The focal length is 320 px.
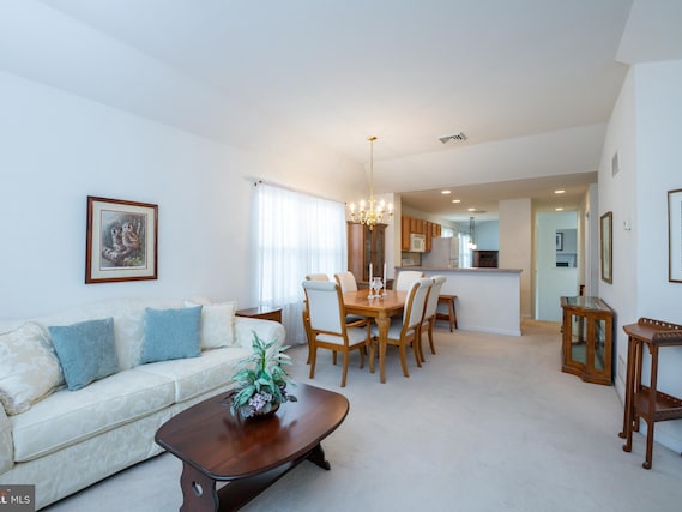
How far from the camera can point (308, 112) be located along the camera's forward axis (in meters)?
3.44

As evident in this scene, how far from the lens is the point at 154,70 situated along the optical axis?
2560mm

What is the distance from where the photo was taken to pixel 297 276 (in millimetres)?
4545

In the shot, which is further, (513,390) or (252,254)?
(252,254)

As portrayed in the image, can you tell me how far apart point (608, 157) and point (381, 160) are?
9.13ft

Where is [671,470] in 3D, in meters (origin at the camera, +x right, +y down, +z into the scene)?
(1.93, 1.25, 1.93)

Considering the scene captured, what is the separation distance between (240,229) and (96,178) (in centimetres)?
147

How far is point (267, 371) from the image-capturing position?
1.77 m

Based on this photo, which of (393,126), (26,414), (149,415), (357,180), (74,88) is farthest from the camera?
(357,180)

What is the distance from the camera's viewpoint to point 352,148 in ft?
14.9

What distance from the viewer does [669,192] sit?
2.16m

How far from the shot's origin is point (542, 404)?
2.79 metres

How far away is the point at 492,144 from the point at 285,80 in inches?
115

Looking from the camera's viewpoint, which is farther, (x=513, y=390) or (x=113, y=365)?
(x=513, y=390)

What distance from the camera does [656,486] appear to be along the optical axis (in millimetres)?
1795

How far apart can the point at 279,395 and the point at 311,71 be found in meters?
2.45

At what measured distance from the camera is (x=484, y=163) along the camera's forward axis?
15.4ft

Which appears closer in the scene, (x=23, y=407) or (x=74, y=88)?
(x=23, y=407)

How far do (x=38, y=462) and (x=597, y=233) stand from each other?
641 centimetres

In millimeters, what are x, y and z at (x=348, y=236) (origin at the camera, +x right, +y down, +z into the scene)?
(120, -332, 5636)

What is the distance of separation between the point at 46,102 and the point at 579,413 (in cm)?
472

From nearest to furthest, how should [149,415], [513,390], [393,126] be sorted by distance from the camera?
[149,415], [513,390], [393,126]

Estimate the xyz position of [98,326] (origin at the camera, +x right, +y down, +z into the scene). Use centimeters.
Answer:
(-168, 49, 222)
